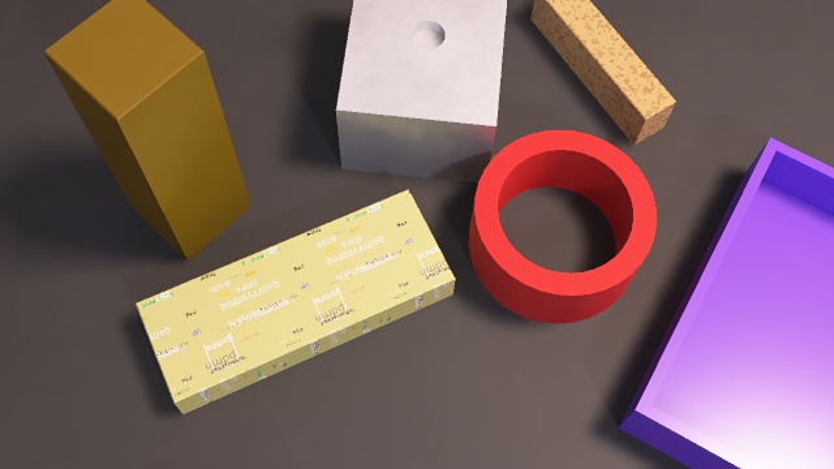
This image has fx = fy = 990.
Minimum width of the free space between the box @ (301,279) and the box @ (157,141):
0.02 m
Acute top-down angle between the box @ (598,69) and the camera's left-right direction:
57 degrees
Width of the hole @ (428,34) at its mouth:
0.02 m
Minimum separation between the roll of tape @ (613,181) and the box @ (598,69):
0.04 m
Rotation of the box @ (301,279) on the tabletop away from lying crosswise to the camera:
25 degrees
